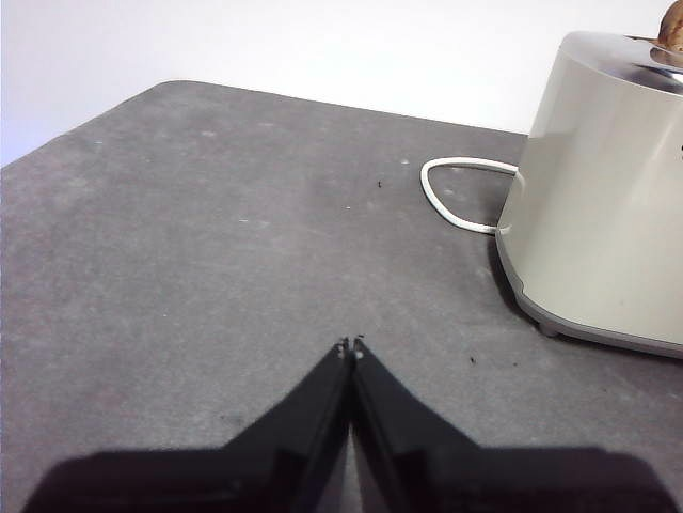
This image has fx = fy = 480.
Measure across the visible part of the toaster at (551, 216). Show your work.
Physical span ~ 18.2 cm
Endpoints: (551, 72), (551, 336)
Span in pixels = 336 - 72 = 264 px
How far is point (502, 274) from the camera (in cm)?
39.9
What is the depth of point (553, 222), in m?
0.31
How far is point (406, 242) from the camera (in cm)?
42.3
